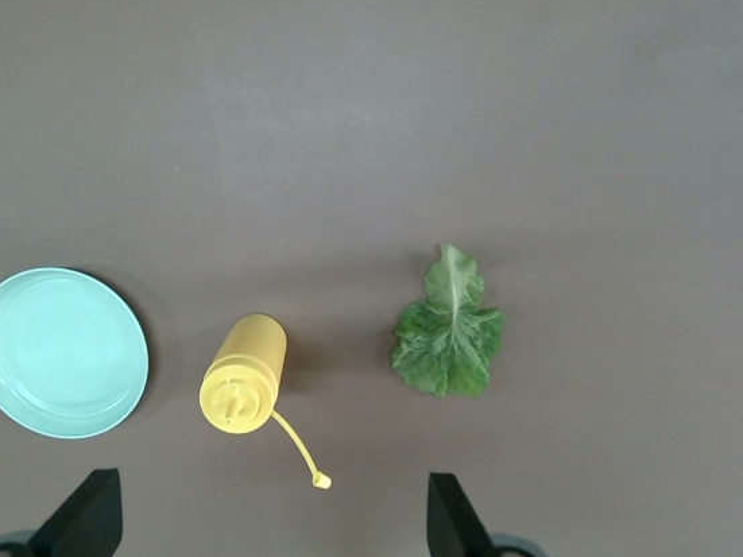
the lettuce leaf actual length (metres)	0.155
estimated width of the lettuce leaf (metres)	0.107
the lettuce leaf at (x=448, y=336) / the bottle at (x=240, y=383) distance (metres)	0.250
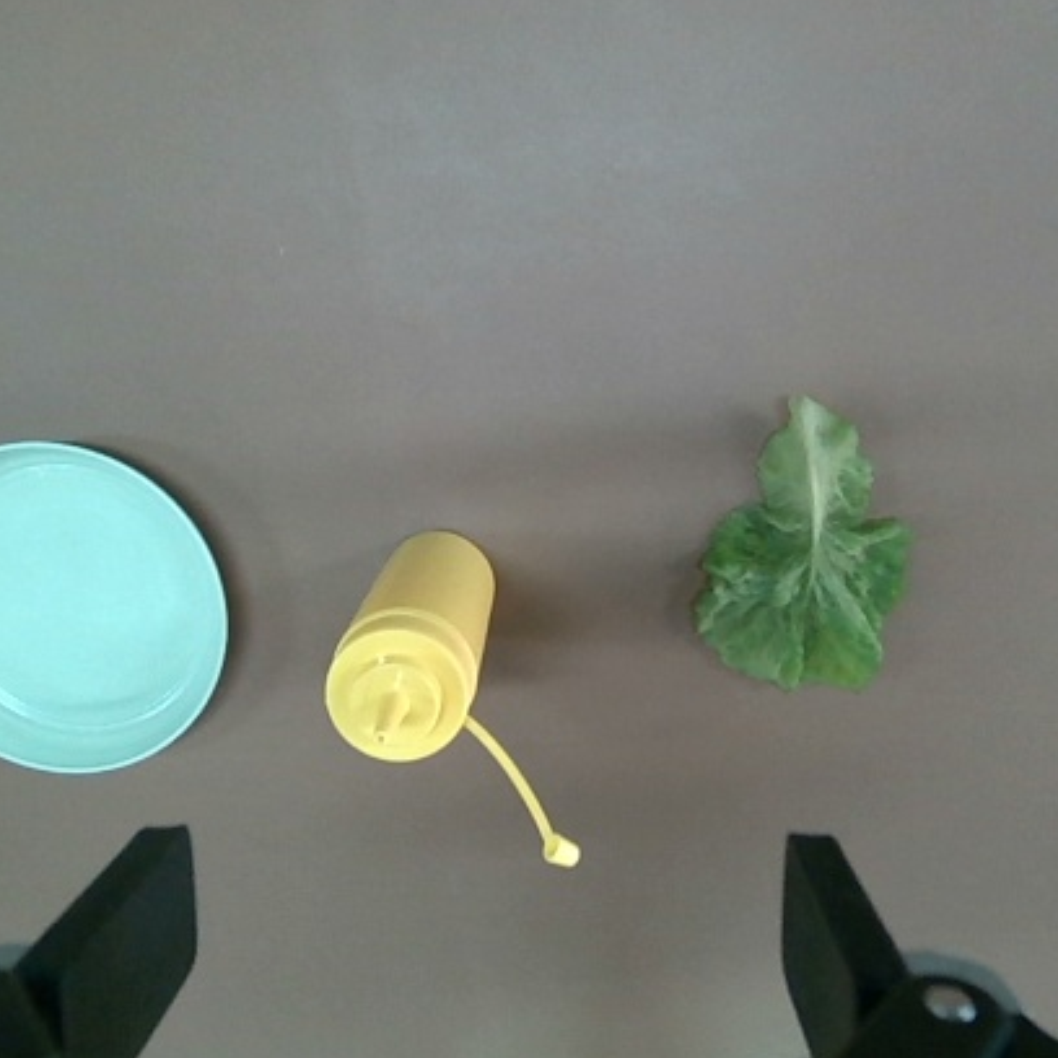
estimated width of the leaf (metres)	0.109
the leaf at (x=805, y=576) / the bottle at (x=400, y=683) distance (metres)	0.253
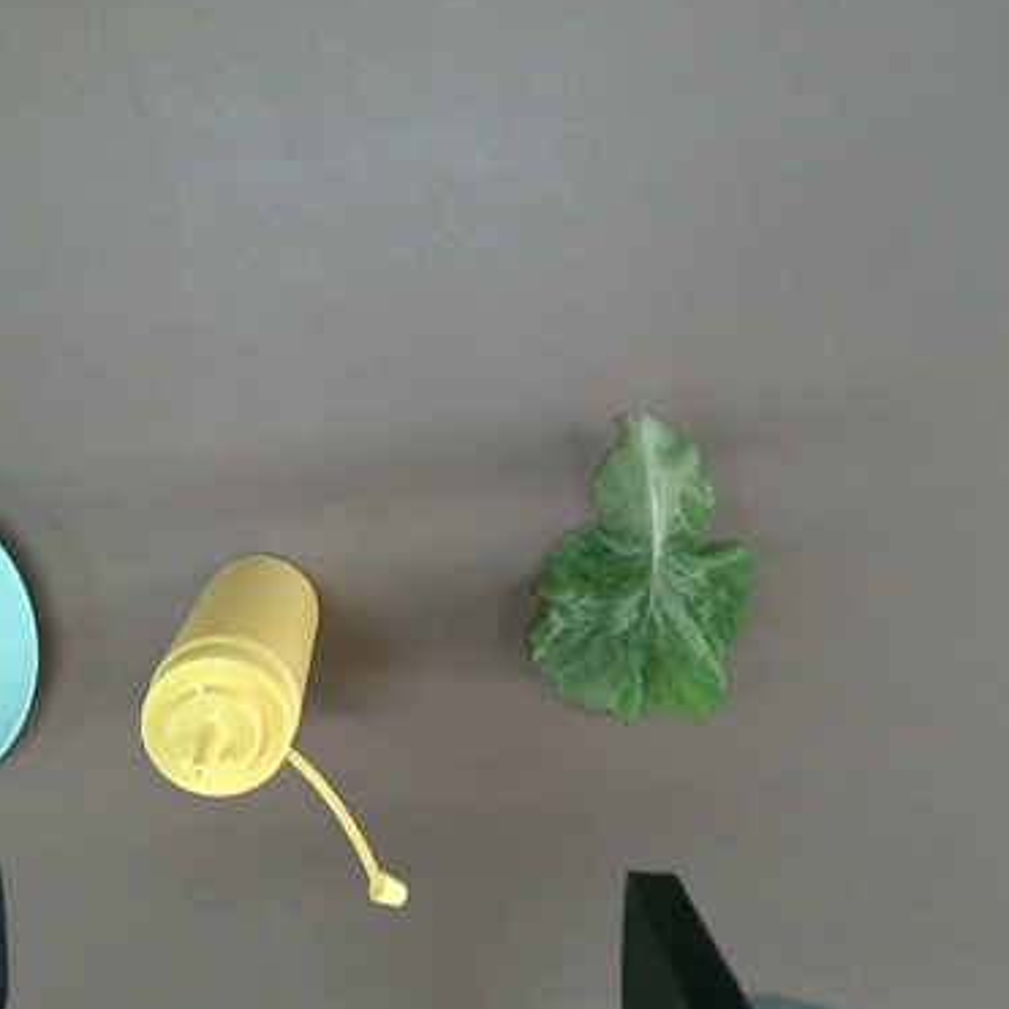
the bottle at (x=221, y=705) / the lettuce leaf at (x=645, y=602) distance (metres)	0.253
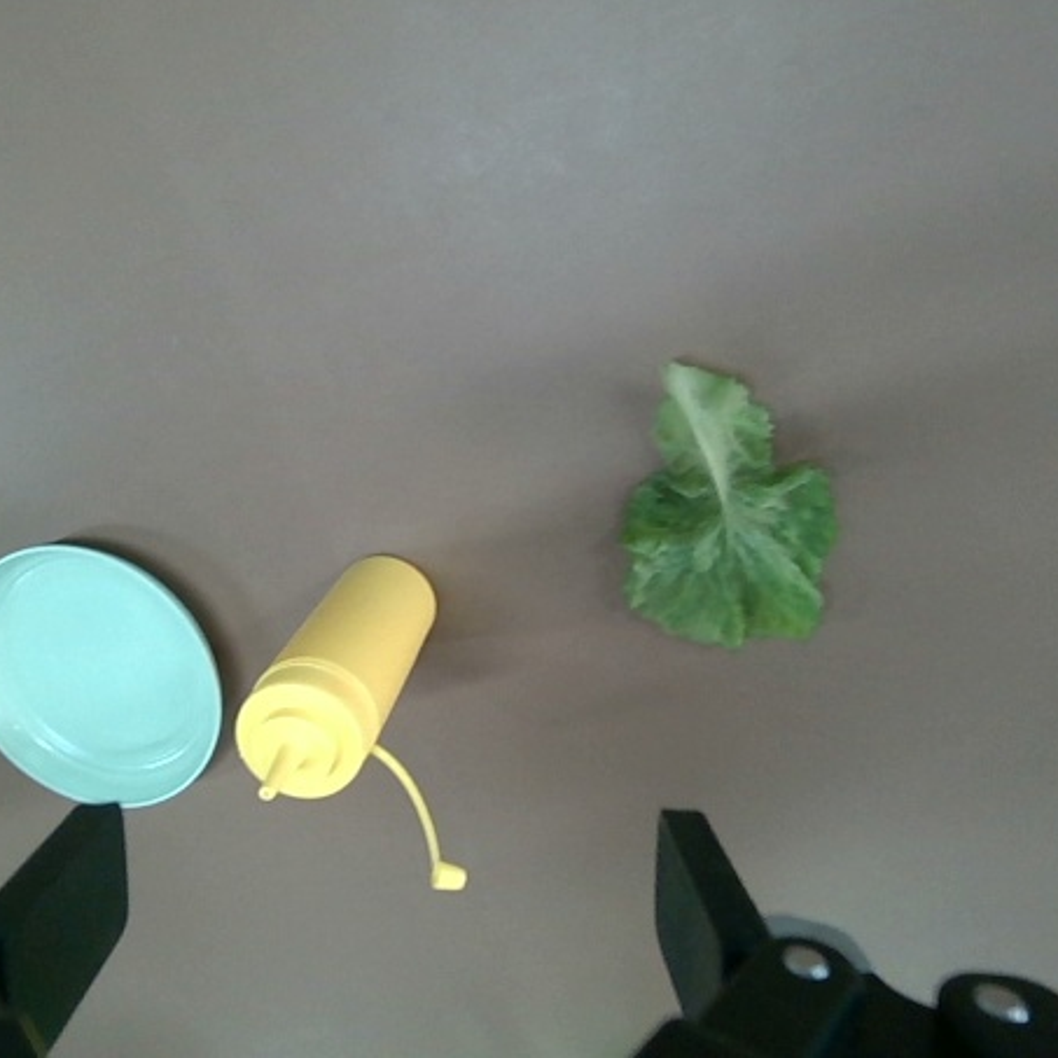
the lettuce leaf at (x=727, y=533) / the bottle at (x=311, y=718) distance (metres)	0.243
